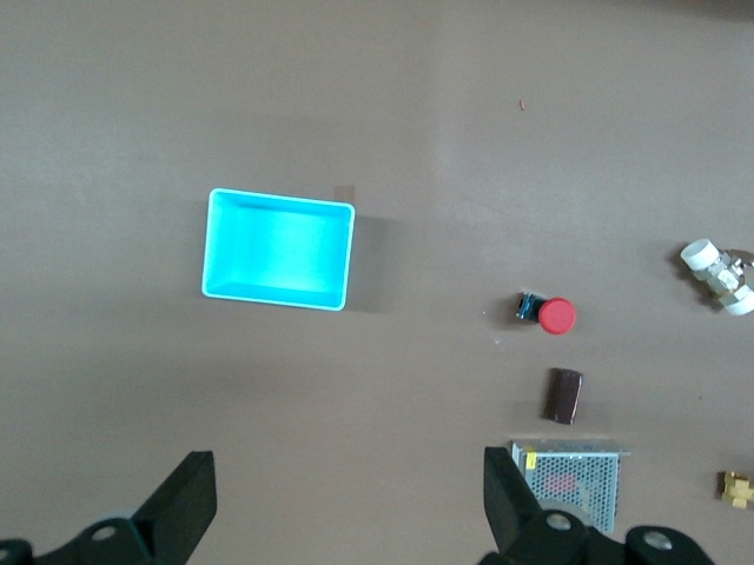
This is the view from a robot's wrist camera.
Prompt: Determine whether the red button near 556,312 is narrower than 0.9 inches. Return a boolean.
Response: False

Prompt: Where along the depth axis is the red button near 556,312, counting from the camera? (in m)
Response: It's 0.473 meters away.

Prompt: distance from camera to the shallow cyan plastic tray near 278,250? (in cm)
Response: Roughly 52.8 centimeters.

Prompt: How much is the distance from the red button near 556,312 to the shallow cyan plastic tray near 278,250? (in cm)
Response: Around 31.3 centimeters, point to point.

